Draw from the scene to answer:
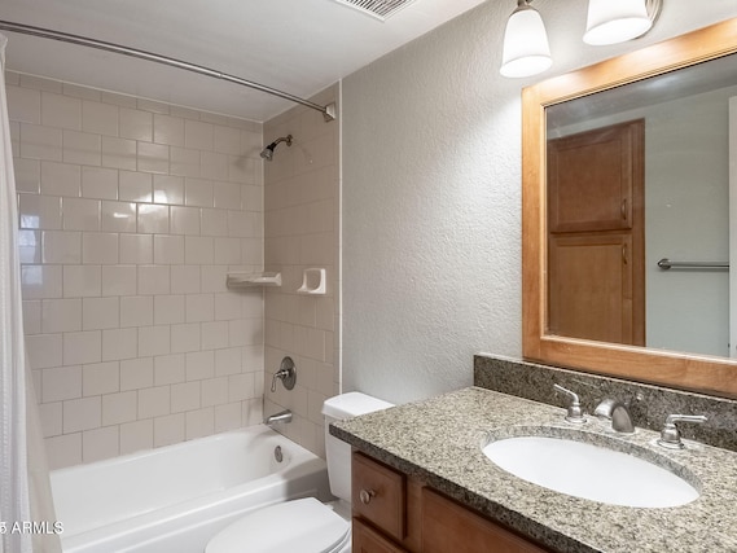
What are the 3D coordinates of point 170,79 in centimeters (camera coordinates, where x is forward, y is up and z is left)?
(208, 92, 92)

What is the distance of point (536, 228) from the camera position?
1253mm

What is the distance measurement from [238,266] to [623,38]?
7.09 ft

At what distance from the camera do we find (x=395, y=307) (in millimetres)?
1761

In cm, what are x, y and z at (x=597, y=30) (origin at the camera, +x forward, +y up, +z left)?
(100, 57, -53)

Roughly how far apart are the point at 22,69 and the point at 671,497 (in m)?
2.76

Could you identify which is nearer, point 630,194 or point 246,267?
point 630,194

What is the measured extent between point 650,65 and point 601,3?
0.64 ft

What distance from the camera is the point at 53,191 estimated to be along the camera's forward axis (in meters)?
2.10

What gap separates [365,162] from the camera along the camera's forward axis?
1905 mm

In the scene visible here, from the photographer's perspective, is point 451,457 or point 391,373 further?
point 391,373

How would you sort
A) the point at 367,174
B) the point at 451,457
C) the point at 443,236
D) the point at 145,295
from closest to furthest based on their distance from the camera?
the point at 451,457 < the point at 443,236 < the point at 367,174 < the point at 145,295

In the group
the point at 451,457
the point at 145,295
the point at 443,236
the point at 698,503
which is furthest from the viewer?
the point at 145,295

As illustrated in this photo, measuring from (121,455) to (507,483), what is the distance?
217 cm

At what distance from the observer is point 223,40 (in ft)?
5.67

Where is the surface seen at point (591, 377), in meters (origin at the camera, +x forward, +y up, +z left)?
(1.11, -0.26, -0.58)

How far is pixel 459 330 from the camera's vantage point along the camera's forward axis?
4.89ft

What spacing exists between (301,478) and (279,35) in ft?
6.02

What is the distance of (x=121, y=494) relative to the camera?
85.8 inches

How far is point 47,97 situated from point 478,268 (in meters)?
2.11

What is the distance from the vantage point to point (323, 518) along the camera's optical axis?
1.58m

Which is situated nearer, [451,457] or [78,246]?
[451,457]

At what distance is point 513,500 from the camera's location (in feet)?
2.36
